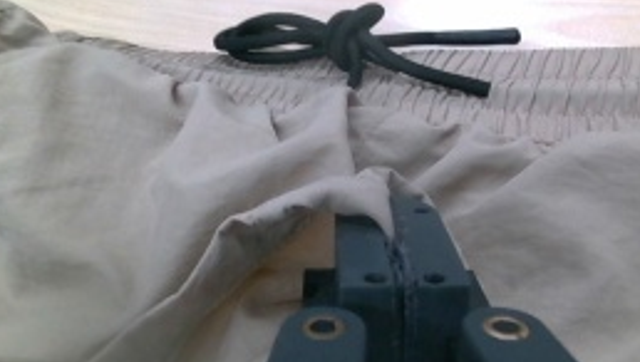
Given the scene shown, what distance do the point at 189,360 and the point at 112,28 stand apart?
22.0cm

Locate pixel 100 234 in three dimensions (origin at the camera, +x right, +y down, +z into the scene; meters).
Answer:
(-0.074, 0.018, 0.184)

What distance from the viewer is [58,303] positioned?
0.603 ft

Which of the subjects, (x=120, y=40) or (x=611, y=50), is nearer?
(x=611, y=50)

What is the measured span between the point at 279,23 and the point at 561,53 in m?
0.117

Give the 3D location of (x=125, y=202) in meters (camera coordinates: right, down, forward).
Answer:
(-0.068, 0.008, 0.189)

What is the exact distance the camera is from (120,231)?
18.4 cm

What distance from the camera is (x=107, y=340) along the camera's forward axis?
0.170 metres

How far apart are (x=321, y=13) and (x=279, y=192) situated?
0.132 metres

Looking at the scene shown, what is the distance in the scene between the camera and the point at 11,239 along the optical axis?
186mm

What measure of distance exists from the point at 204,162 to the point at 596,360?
0.124 metres

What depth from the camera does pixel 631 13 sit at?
207mm

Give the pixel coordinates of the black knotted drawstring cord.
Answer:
(355, 38)

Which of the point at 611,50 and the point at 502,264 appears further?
the point at 611,50

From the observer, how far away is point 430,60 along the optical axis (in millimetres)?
215

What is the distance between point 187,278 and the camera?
156 mm

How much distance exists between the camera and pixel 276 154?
0.164 m

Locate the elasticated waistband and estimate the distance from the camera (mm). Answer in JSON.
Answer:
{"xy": [613, 80], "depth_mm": 183}

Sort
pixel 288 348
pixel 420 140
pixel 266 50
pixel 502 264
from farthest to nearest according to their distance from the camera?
pixel 266 50
pixel 420 140
pixel 502 264
pixel 288 348
